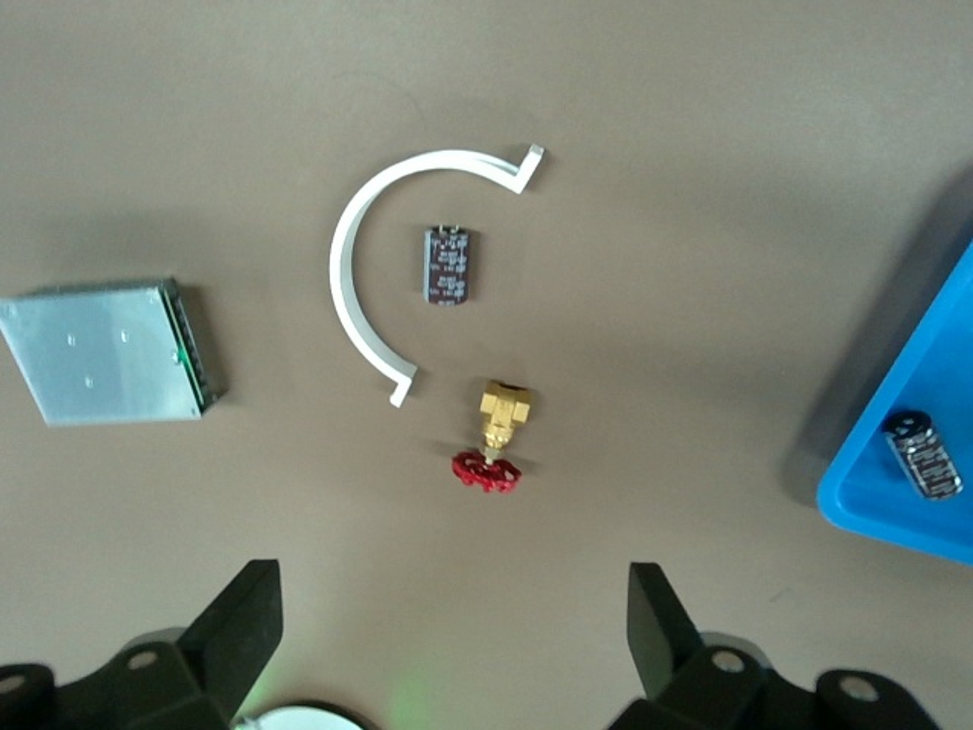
The left/right gap between the gripper fingers and the capacitor seen at 909,432 measures 29.3cm right.
The up/down offset of the white arc bracket from the tool axis, in the tool frame, is 16.4cm up.
The TCP must translate sideways to align with the white arc bracket, by 1.4cm right.
The white arc bracket lies at roughly 34.9cm from the camera.
